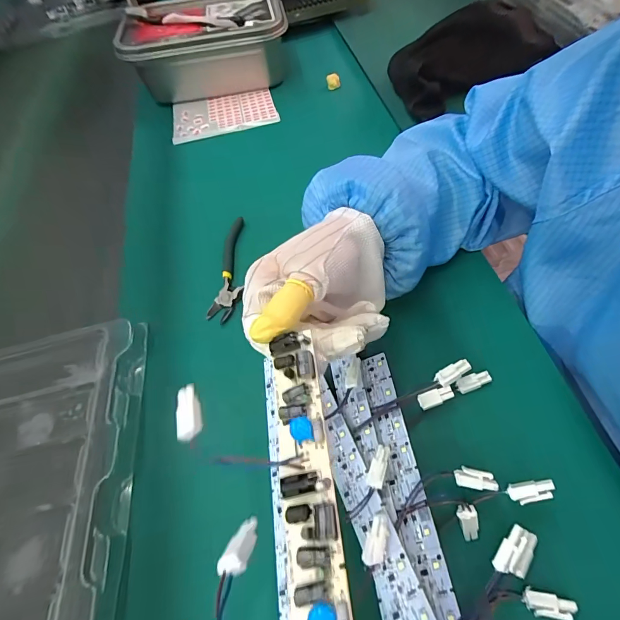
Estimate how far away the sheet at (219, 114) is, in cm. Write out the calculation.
Edges: (172, 125), (275, 105)
True size ≈ 15.6 cm
Apparent size = √((275 − 172)² + (125 − 105)²) = 105 px
Focal length ≈ 360 px
Distance from the camera = focal length × true size / apparent size = 360 × 15.6 / 105 = 53.5 cm
